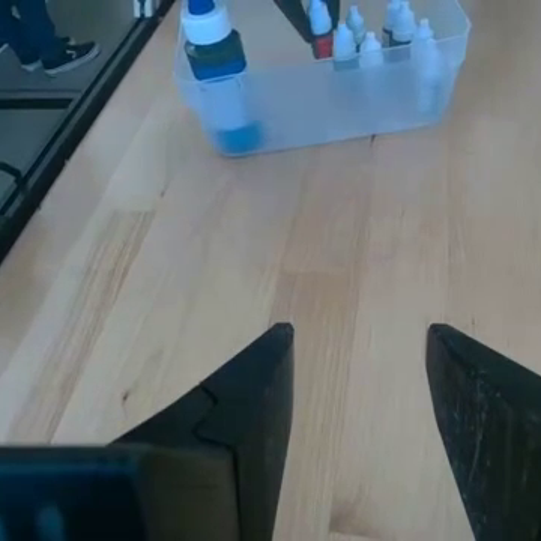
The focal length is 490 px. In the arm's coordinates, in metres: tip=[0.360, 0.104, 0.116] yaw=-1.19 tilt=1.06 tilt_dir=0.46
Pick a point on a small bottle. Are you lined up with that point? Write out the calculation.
Small bottle: pixel (319, 23)
Where the gripper would land if it went straight down: (383, 500)
Error right in the image ≈ -0.020 m
Error up in the image ≈ 0.298 m
Image right, in the arm's axes = (cos(yaw), sin(yaw)) = (cos(-1.19), sin(-1.19)) = (0.372, -0.928)
Image up, in the arm's axes = (-sin(yaw), cos(yaw)) = (0.928, 0.372)
Move = error right × image right + error up × image up = -0.020 × (0.372, -0.928) + 0.298 × (0.928, 0.372) = (0.269, 0.129) m
Target = tip + move = (0.360, 0.104) + (0.269, 0.129) = (0.629, 0.233) m
Length of the move = √(0.269² + 0.129²) = 0.298 m
Lined up (within 0.02 m)? 0.298 ≥ 0.02, so no
